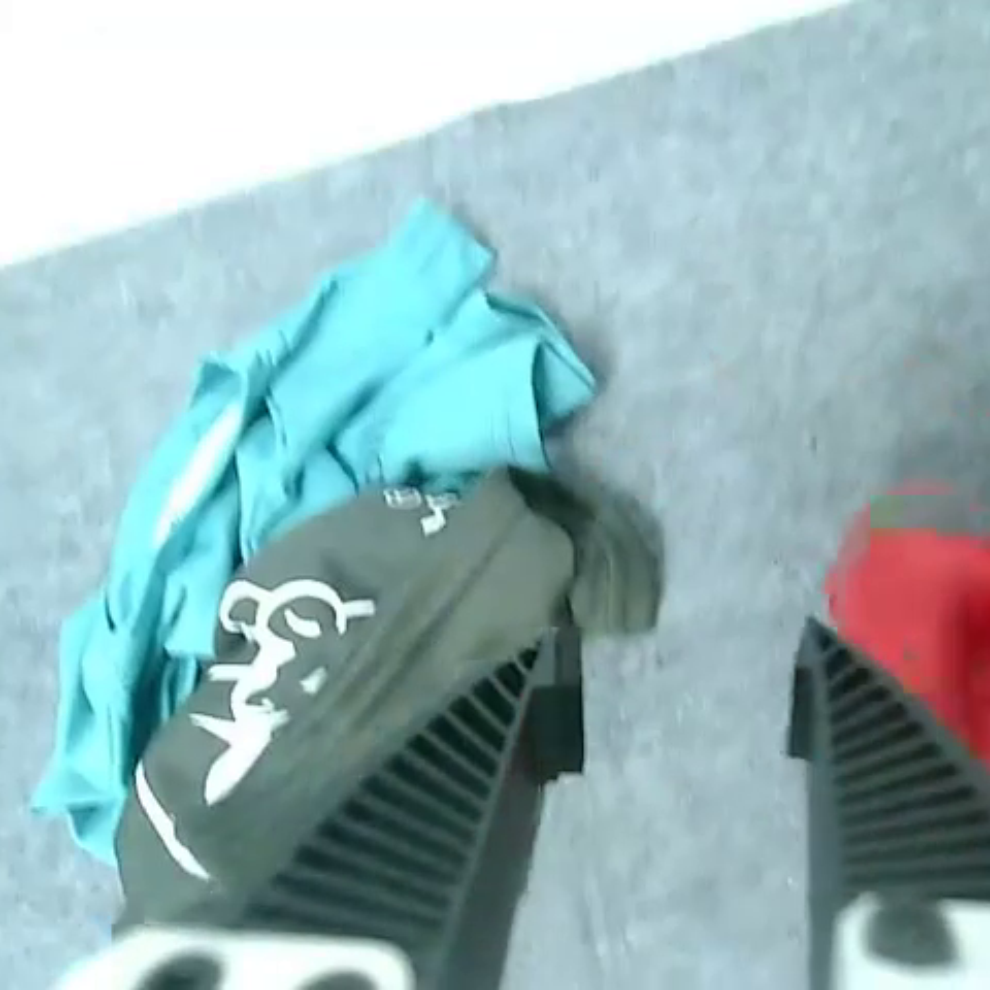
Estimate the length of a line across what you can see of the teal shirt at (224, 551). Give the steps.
Real size ≈ 23.0 cm
Opposite edges: (58, 702), (503, 299)
Apparent size = √((503 - 58)² + (702 - 299)²) = 600 px
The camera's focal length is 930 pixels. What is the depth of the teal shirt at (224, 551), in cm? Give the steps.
Depth = focal length · real size / apparent size = 930 · 23.0 / 600 = 35.6 cm
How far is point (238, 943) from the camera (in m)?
0.073
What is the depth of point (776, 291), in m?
0.378
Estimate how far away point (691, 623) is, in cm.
34.4
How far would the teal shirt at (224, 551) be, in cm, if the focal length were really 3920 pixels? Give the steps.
Depth = focal length · real size / apparent size = 3920 · 23.0 / 600 = 150.3 cm
